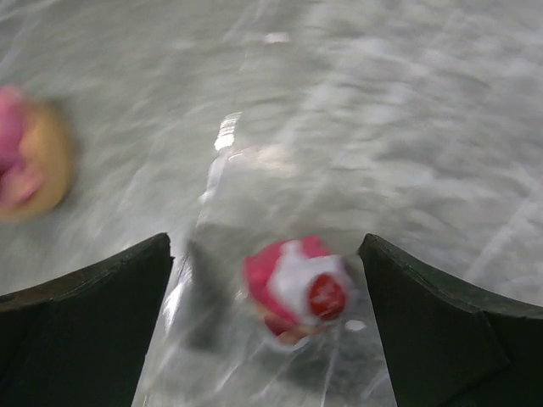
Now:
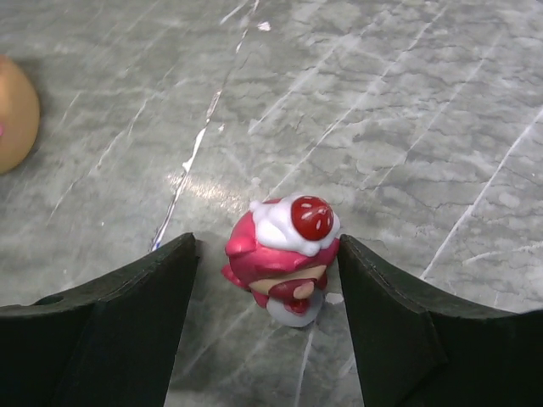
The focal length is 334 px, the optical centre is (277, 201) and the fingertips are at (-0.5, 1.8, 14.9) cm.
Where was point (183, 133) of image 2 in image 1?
[200, 163]
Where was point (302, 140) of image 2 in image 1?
[319, 163]
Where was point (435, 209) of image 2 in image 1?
[465, 232]
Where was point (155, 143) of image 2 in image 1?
[175, 175]
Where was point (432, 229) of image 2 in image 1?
[461, 254]
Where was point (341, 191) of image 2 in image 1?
[360, 216]
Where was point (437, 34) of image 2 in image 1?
[471, 21]
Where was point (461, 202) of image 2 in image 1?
[494, 222]
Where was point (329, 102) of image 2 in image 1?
[346, 118]
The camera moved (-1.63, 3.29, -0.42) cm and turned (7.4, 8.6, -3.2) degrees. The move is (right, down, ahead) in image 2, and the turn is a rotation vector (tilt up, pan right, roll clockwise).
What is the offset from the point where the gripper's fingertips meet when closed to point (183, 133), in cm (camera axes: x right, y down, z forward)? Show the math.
Same point in image 1: (200, 163)
Lens distortion: small
With the camera's turn undone = (200, 163) rotated by (-7.4, -8.6, 3.2) degrees = (147, 200)
Shift in y = 200 − 133 = 67 px
Pixels from centre = 200 − 201 = -1 px
Depth = (focal length × move down − pixels from centre × move ahead) ÷ shift = (334 × 3.29 − (-1) × (-0.42)) ÷ 67 = (1098.86 − 0.42) ÷ 67 = 1098.44 ÷ 67 = 16.4 cm
Right of the camera = (x − centre x) × depth ÷ focal length = (183 − 277) × 16.4 ÷ 334 = -4.6 cm
Down from the camera = (y − centre y) × depth ÷ focal length = (133 − 201) × 16.4 ÷ 334 = -3.3 cm
From the fingertips = (right, down, depth) − fingertips = (-4.6, -3.3, 16.4) − (-0.5, 1.8, 14.9) = (-4.1, -5.1, 1.5) cm
Would the fingertips close on that exact spot? no
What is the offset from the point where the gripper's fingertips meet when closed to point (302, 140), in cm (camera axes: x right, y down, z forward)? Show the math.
Same point in image 1: (319, 163)
Lens distortion: small
With the camera's turn undone = (319, 163) rotated by (-7.4, -8.6, 3.2) degrees = (269, 207)
Shift in y = 207 − 140 = 67 px
Pixels from centre = 207 − 201 = 6 px
Depth = (focal length × move down − pixels from centre × move ahead) ÷ shift = (334 × 3.29 − 6 × (-0.42)) ÷ 67 = (1098.86 − (-2.52)) ÷ 67 = 1101.38 ÷ 67 = 16.4 cm
Right of the camera = (x − centre x) × depth ÷ focal length = (302 − 277) × 16.4 ÷ 334 = 1.2 cm
Down from the camera = (y − centre y) × depth ÷ focal length = (140 − 201) × 16.4 ÷ 334 = -3.0 cm
From the fingertips = (right, down, depth) − fingertips = (1.2, -3.0, 16.4) − (-0.5, 1.8, 14.9) = (1.7, -4.8, 1.5) cm
Would the fingertips close on that exact spot? no
